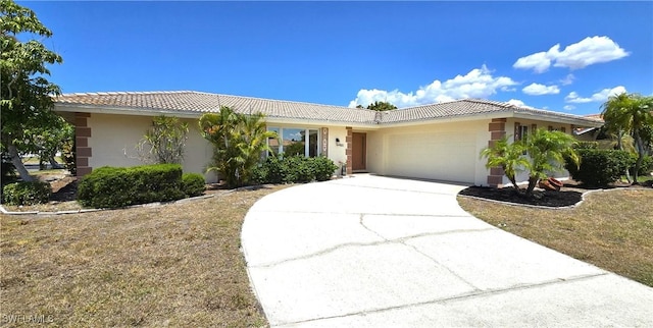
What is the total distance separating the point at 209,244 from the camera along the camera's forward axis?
483 cm

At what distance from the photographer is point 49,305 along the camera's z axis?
3.05 meters

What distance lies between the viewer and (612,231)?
19.3ft

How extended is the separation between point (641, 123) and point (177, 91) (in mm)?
20642

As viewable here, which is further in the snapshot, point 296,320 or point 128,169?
point 128,169

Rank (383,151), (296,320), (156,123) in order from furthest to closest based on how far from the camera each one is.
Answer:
1. (383,151)
2. (156,123)
3. (296,320)

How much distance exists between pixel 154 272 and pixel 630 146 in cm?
2310

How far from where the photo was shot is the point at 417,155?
51.0ft

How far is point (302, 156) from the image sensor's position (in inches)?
551

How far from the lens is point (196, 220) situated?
6285 millimetres

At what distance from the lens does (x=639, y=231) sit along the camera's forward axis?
19.4 ft

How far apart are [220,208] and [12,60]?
6347 mm

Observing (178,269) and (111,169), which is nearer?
(178,269)

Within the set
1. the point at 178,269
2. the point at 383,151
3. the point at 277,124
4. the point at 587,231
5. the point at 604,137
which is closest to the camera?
the point at 178,269

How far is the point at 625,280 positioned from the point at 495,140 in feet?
29.5

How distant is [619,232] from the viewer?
19.1 feet

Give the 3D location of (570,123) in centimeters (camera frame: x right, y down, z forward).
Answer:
(1095, -181, 1342)

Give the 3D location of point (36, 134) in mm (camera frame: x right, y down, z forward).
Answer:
(-8937, -895, 9219)

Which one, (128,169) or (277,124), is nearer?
(128,169)

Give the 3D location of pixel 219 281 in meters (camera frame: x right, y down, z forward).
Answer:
(-1.27, 1.41, 3.57)

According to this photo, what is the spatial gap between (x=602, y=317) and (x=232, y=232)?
16.7ft

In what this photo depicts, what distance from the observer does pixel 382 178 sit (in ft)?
48.9

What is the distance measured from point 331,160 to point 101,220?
9.95 m
